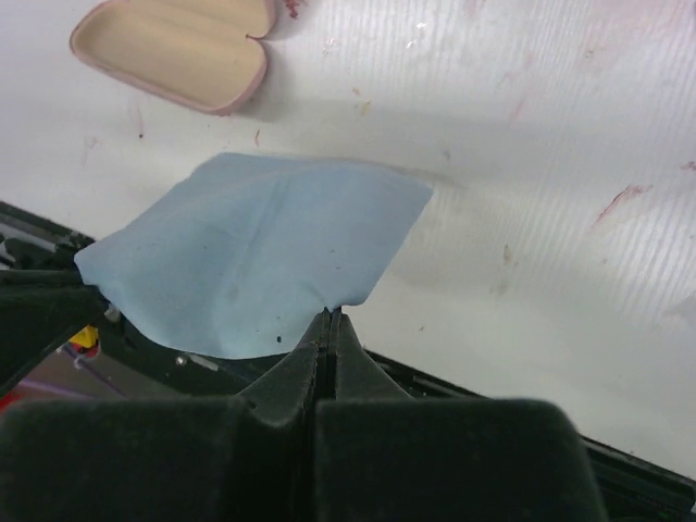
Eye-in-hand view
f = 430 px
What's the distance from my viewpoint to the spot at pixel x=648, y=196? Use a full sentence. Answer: The depth of the spot at pixel x=648, y=196 is 224 mm.
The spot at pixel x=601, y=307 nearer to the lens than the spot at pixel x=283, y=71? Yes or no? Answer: Yes
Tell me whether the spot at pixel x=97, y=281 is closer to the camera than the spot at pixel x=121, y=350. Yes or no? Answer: Yes
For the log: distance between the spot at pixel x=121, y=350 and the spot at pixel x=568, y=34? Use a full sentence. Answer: Measured in 3D, the distance from the spot at pixel x=121, y=350 to the spot at pixel x=568, y=34 is 519 mm.
